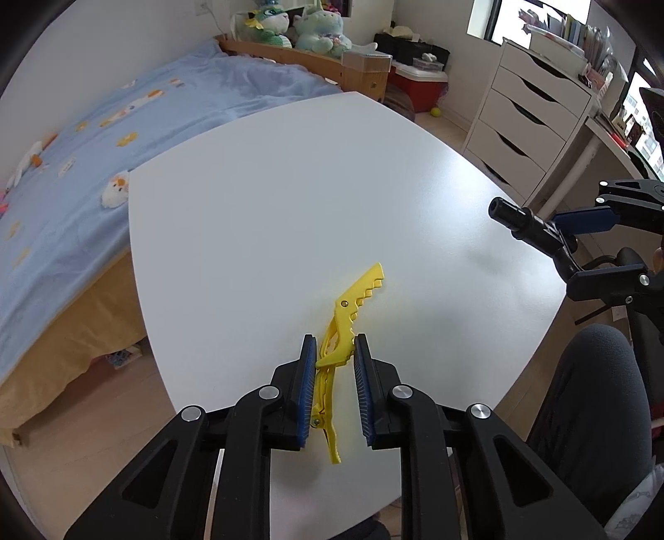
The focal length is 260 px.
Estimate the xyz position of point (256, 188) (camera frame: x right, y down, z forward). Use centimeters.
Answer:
(-6.5, -7.7, 19.5)

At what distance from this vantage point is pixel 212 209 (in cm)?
18.3

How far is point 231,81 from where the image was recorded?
19.63 inches

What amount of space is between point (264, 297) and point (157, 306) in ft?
0.259

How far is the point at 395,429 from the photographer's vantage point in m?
0.066

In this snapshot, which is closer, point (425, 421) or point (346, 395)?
point (425, 421)

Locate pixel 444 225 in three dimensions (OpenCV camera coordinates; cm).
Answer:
(8.7, -4.5, 18.8)

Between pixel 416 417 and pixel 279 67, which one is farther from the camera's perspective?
pixel 279 67

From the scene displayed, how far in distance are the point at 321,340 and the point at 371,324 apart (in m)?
0.031

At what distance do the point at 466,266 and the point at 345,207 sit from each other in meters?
0.101

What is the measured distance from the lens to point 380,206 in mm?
192

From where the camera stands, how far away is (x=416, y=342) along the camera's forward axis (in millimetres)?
143

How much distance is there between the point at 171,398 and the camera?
0.117 meters

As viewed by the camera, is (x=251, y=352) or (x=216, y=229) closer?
(x=251, y=352)

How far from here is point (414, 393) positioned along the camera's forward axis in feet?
0.250

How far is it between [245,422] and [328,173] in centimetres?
19.8

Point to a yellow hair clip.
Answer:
(346,315)

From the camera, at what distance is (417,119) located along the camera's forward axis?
1.223 m

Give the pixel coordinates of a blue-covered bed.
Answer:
(124, 124)
